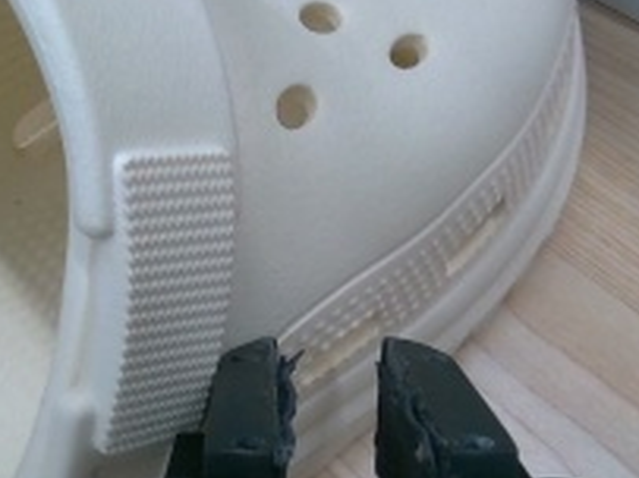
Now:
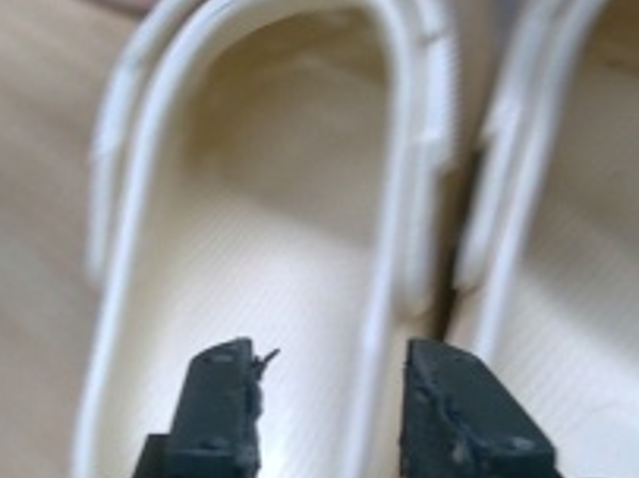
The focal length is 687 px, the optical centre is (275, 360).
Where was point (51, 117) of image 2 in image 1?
out of view
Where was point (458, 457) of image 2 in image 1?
on the gripper
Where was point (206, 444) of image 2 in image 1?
on the gripper
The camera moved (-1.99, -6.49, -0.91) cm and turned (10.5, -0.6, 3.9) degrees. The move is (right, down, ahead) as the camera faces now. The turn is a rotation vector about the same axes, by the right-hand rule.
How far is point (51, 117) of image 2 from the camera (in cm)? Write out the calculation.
Same point in image 1: out of view, so can't triangulate
Estimated depth: about 32.0 cm
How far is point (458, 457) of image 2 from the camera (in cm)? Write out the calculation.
Same point in image 1: it moves with the camera, so can't triangulate
Estimated depth: about 7.9 cm
